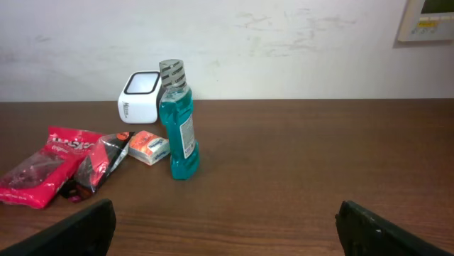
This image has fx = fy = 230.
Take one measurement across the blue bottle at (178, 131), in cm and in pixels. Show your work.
Physical size ≈ 17.6 cm
Edge pixels: (170, 60), (184, 179)
Size in pixels = √((184 − 170)² + (179 − 60)²) = 120 px
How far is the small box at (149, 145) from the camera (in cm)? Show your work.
Physical size ≈ 5.1 cm
Edge pixels: (142, 161), (155, 135)
Size in pixels = √((155 − 142)² + (161 − 135)²) = 29 px
Depth = focal length × physical size / size in pixels = 230 × 5.1 / 29 = 40.4 cm
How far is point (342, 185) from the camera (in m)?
0.333
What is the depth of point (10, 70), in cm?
65.6
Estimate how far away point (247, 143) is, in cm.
44.2
